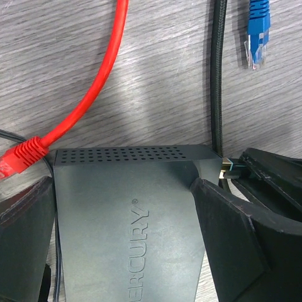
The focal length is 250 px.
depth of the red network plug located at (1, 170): 13.6cm.
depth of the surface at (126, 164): 13.6cm.
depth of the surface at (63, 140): 14.7cm.
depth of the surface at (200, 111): 16.3cm.
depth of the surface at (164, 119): 15.9cm.
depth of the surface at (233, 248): 9.7cm.
